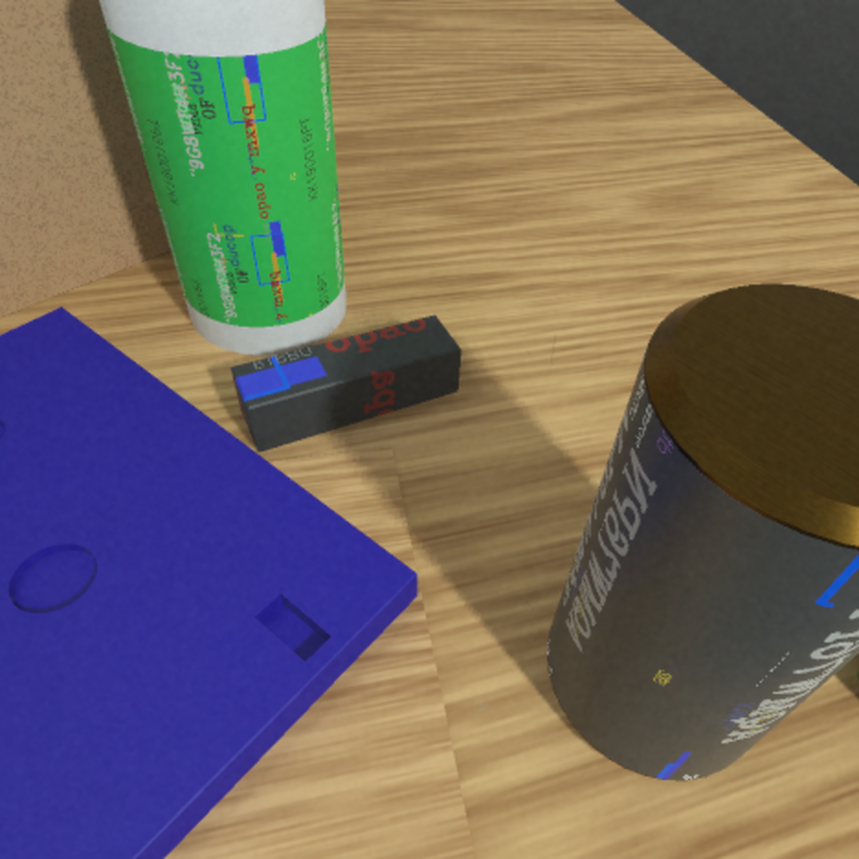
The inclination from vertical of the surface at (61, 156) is 0 degrees.
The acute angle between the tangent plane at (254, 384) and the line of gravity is 90 degrees.
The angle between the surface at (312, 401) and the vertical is 1 degree.
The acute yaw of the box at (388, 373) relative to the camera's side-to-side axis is 25 degrees.
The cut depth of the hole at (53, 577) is 0.4 centimeters.
